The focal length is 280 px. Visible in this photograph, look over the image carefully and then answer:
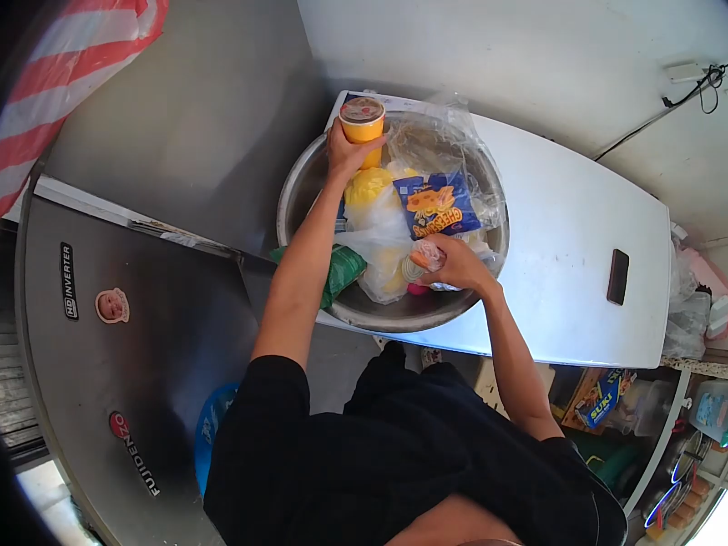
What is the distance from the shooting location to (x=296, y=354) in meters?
0.288

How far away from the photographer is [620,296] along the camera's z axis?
0.563 m

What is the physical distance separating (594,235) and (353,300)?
2.292 ft

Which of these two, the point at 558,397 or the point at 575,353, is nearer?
the point at 575,353

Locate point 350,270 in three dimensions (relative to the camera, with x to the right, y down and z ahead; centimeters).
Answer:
(-2.6, -0.5, 53.2)

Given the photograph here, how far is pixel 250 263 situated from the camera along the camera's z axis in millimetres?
628

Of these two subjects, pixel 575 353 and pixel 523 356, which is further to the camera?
pixel 575 353

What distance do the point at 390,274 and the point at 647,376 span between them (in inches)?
56.33

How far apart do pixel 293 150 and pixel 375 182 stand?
318 millimetres

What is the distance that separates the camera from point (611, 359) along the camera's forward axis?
1.860 ft

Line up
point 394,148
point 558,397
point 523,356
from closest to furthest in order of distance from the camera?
point 523,356
point 394,148
point 558,397

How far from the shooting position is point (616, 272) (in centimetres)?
57.2

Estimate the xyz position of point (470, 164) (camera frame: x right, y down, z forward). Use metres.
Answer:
(0.178, -0.189, 0.428)

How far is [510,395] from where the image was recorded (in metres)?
0.363

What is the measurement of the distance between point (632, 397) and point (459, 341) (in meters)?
1.165

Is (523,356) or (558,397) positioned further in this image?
(558,397)

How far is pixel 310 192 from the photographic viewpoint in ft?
1.888

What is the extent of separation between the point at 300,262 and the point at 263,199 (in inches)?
13.40

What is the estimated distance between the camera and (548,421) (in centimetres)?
30.0

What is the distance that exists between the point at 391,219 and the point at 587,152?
771mm

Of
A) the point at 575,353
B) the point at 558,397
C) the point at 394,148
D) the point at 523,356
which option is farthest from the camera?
the point at 558,397

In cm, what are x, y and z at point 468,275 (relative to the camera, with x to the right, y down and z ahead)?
(16.2, 0.3, 41.3)

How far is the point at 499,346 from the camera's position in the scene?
0.390m
